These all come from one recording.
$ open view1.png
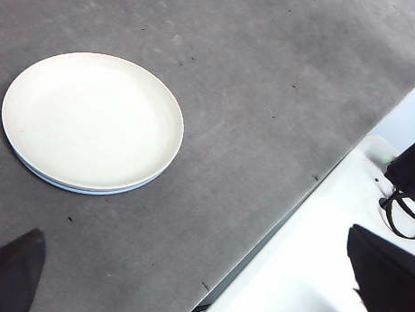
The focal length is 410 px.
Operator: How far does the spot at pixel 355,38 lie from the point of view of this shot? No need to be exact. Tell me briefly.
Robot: Looks like 0.76 metres.
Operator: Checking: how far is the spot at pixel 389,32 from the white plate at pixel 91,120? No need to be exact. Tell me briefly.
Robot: It's about 0.61 metres.
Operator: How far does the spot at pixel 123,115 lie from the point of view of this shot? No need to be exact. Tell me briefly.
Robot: Maybe 0.51 metres.
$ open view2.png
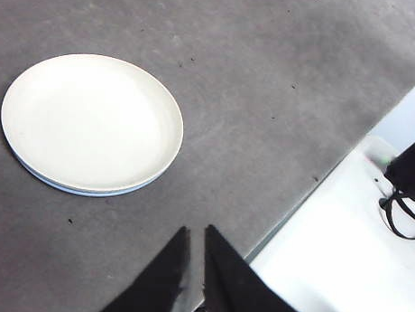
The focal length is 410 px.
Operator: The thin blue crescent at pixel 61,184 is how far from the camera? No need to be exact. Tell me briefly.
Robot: Looks like 0.44 metres.
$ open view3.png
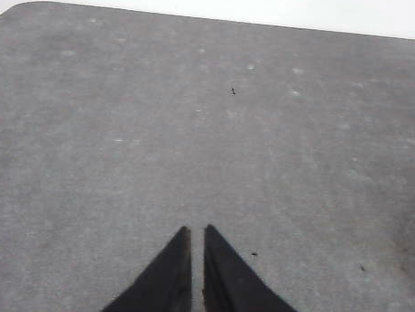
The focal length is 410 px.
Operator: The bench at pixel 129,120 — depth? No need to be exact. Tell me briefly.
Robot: About 0.40 metres from the camera.
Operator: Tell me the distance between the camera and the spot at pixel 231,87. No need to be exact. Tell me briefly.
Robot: 0.49 metres from the camera.
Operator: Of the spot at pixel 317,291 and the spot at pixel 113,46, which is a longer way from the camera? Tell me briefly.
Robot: The spot at pixel 113,46.
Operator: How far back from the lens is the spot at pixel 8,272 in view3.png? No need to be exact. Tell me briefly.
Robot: It's 0.25 metres away.
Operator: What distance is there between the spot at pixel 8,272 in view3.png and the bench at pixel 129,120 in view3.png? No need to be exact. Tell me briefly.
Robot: That's roughly 0.19 metres.
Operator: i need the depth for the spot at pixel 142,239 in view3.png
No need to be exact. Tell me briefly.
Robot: Roughly 0.28 metres.
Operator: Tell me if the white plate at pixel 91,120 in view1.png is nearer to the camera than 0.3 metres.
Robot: No
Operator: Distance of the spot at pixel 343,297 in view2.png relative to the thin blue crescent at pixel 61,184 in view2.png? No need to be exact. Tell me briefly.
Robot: About 0.34 metres.
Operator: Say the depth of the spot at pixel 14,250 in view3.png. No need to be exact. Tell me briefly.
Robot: Somewhere near 0.26 metres.
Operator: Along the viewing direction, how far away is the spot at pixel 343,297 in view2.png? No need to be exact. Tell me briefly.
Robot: Somewhere near 0.48 metres.
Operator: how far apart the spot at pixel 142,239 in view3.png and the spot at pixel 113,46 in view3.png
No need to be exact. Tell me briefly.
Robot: I'd say 0.36 metres.
